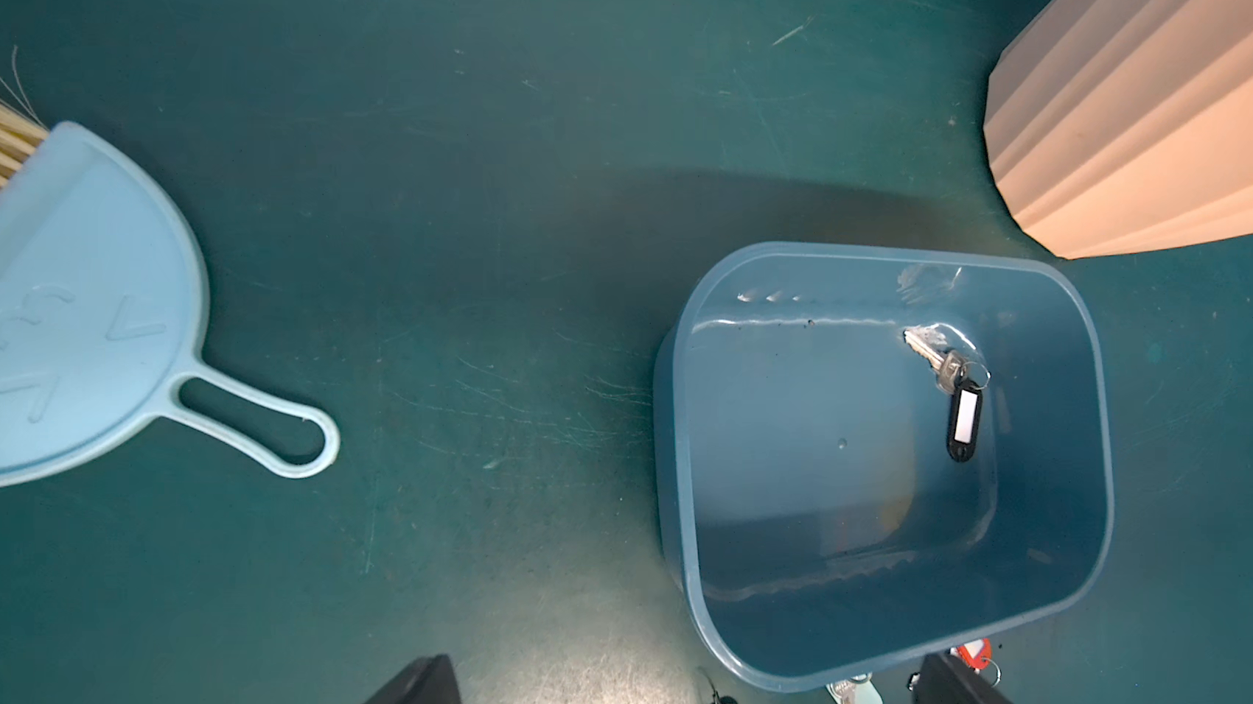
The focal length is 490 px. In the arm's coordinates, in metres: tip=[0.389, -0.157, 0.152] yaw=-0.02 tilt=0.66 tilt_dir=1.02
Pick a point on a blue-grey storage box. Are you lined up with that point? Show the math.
Blue-grey storage box: pixel (854, 554)
Where the gripper would land if lowered straight down: (576, 522)
Offset right in the picture ≈ 0.153 m
Offset up in the picture ≈ -0.027 m
Picture right, in the arm's axes = (cos(yaw), sin(yaw)) = (cos(-0.02), sin(-0.02)) = (1.000, -0.020)
Picture up, in the arm's axes = (-sin(yaw), cos(yaw)) = (0.020, 1.000)
Move = offset right × picture right + offset up × picture up = 0.153 × (1.000, -0.020) + (-0.027) × (0.020, 1.000) = (0.152, -0.030) m
New position = tip + move = (0.389, -0.157) + (0.152, -0.030) = (0.541, -0.187) m
Length of the move = √(0.152² + (-0.030)²) = 0.155 m
Lined up (within 0.02 m)? 0.155 ≥ 0.02, so no
